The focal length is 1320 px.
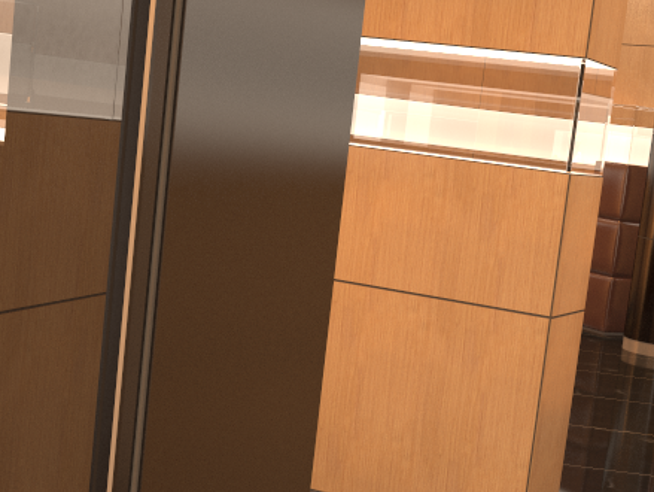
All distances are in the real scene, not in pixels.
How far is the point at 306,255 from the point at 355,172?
11.1 feet

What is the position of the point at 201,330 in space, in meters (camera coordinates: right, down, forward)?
(-0.14, 0.09, 1.47)

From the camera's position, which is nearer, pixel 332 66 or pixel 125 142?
pixel 125 142

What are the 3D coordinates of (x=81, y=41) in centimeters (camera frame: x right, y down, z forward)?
(-22, -18, 124)

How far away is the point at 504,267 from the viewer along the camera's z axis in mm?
4757

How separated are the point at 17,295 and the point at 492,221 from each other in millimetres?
3698

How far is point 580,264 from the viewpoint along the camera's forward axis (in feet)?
16.0

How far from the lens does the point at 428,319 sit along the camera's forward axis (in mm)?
4904

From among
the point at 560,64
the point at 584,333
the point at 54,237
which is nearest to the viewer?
the point at 54,237

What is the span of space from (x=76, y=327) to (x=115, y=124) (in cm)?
20

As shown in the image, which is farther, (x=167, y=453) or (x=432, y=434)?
(x=432, y=434)

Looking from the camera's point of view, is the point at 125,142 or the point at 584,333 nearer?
the point at 125,142

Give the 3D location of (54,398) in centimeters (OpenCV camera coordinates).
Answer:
(-26, 15, 127)

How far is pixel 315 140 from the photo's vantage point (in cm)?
164

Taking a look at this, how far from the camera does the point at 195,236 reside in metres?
1.44

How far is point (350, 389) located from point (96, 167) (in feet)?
12.6

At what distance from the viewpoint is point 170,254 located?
1.40m

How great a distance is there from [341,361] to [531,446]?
82cm

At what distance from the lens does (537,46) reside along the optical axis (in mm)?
4679

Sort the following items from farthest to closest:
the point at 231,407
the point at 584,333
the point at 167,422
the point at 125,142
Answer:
1. the point at 584,333
2. the point at 231,407
3. the point at 167,422
4. the point at 125,142

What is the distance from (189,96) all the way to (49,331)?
30 centimetres

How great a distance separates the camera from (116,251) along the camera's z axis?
4.45 ft

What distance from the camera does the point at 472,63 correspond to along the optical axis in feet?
15.8
